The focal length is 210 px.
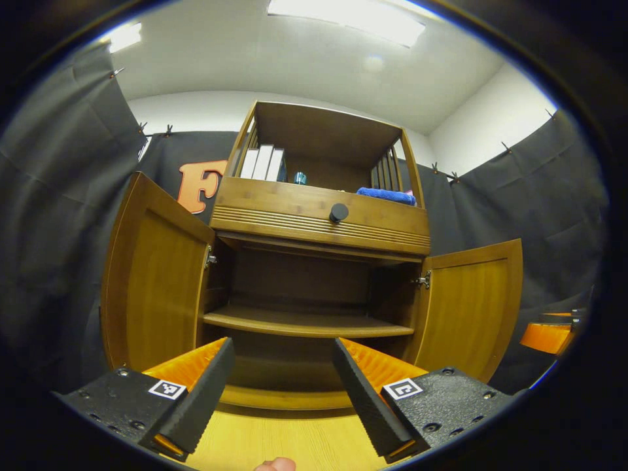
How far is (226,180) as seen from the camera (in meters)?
0.206

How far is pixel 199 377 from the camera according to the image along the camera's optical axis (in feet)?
0.207

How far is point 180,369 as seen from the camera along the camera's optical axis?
0.209 feet

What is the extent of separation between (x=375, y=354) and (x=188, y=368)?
103 mm

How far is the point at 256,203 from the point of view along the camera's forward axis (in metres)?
0.210

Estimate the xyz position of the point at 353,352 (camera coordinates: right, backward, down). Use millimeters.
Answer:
(27, -108, 81)

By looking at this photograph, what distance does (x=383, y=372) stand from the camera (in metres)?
0.078

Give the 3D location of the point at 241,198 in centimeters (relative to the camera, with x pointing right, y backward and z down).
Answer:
(-7.6, -20.8, -4.5)

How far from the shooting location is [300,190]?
0.216 m

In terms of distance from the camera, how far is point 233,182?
20.7 cm

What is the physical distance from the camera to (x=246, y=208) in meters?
0.209

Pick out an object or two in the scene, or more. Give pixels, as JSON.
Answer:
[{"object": "folded blue cloth", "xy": [386, 195]}, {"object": "shelf", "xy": [303, 321]}, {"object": "wooden shoe cabinet", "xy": [320, 220]}]
